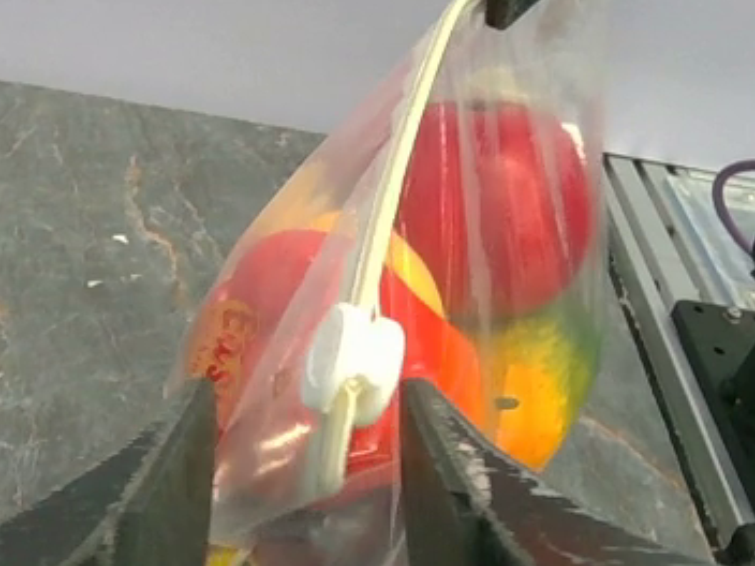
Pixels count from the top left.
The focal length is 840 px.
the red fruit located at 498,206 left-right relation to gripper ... right
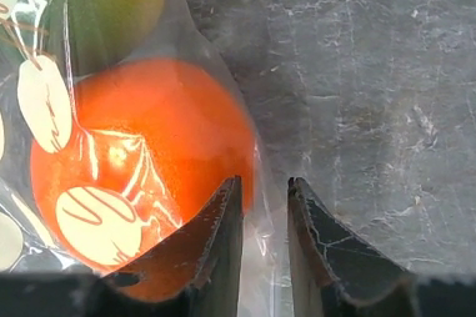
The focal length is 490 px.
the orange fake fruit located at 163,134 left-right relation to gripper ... left
